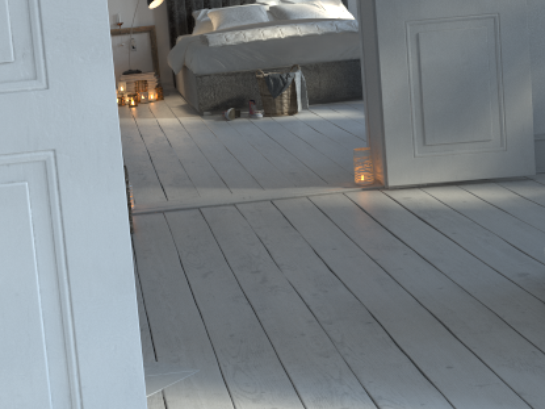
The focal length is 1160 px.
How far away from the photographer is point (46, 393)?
222 centimetres

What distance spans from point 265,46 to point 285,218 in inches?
153

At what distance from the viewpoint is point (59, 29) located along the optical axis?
2.10 meters

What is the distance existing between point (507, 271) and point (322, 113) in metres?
4.46

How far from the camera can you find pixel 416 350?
325cm

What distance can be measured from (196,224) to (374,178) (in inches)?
41.8

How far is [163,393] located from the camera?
3052 mm

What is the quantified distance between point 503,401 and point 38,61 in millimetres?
1425

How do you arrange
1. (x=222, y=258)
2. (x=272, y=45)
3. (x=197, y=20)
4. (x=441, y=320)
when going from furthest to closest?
1. (x=197, y=20)
2. (x=272, y=45)
3. (x=222, y=258)
4. (x=441, y=320)

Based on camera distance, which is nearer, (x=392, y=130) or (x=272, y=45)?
(x=392, y=130)

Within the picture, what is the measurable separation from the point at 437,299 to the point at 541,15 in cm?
224

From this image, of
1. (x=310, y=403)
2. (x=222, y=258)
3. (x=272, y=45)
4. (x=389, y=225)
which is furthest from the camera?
(x=272, y=45)

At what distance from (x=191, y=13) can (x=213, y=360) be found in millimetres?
7635

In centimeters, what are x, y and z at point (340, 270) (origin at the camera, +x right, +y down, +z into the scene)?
(24, 23, 412)

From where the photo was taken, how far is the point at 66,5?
209 centimetres

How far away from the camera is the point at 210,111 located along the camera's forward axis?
8.72m

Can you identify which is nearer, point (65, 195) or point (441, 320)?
point (65, 195)

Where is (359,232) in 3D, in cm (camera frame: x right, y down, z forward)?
(34, 11, 468)

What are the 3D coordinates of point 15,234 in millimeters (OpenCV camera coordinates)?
(-481, 57, 2155)

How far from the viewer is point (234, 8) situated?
10070 mm

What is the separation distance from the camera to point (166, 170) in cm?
648

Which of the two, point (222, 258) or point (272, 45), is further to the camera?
point (272, 45)

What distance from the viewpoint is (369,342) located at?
3.34 metres
